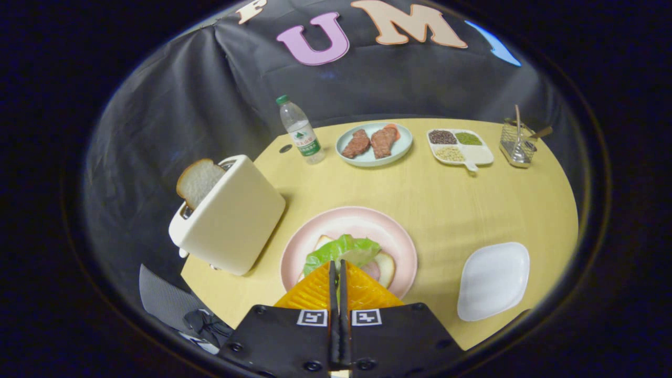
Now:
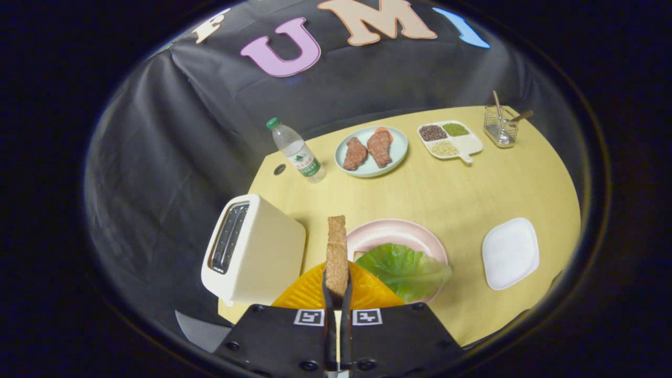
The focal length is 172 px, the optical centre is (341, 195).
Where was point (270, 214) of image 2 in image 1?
[250, 176]
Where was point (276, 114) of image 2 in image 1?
[298, 99]
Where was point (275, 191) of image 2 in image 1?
[274, 167]
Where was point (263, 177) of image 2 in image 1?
[269, 153]
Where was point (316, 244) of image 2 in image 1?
[292, 220]
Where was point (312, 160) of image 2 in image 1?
[312, 141]
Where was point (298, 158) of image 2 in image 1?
[298, 135]
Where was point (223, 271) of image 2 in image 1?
[188, 216]
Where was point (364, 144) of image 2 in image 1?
[369, 136]
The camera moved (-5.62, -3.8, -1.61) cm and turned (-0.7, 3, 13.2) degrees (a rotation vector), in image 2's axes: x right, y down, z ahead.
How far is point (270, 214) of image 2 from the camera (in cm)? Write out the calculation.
In image 1: (250, 176)
Lens distortion: too large to triangulate
Estimated depth: about 28.0 cm
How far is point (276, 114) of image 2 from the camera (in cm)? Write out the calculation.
In image 1: (298, 99)
Lens distortion: too large to triangulate
Estimated depth: about 65.8 cm
